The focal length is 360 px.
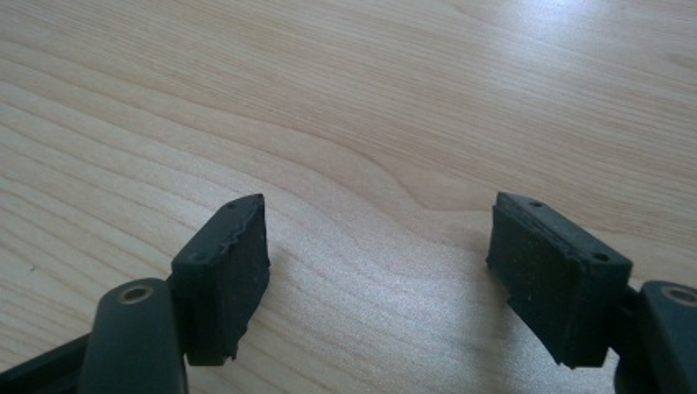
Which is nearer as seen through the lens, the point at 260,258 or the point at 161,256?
the point at 260,258

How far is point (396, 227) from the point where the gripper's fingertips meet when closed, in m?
0.008

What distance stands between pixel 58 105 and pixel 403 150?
142mm

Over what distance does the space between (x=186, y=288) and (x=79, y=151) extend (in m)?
0.11

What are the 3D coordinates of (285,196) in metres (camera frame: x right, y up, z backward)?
(-0.021, 0.000, -0.121)

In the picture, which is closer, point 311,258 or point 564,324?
point 564,324

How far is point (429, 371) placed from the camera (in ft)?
0.30

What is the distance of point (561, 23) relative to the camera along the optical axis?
163 mm

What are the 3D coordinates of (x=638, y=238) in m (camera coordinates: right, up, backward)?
(0.090, -0.013, -0.110)

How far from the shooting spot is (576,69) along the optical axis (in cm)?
14.8

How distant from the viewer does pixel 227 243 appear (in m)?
0.07

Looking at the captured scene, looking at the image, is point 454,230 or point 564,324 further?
point 454,230

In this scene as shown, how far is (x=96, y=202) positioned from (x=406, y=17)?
151 millimetres

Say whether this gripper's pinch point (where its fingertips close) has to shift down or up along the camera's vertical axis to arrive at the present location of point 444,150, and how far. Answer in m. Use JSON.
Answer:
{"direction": "up", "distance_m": 0.023}

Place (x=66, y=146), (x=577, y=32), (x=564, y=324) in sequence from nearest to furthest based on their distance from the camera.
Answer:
(x=564, y=324) < (x=66, y=146) < (x=577, y=32)

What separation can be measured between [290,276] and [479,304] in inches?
2.18

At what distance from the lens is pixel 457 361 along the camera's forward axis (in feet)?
0.31

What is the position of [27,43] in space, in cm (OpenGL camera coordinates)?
(-15.2, 7.3, -16.8)

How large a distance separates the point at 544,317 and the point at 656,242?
0.07m

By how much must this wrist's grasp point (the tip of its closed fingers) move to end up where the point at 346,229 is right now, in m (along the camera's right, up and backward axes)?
(-0.009, -0.004, -0.002)

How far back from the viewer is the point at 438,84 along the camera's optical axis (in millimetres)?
145

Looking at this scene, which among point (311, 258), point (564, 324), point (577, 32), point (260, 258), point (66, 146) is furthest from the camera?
point (577, 32)

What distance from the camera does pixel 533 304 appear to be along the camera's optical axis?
7.5cm

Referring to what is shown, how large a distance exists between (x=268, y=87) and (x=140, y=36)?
0.07m

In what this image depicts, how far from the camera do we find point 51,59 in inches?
6.36

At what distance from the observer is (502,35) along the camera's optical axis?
160mm

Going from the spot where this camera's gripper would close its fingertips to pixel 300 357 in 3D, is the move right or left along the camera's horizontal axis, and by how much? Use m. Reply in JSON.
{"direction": "left", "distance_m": 0.022}
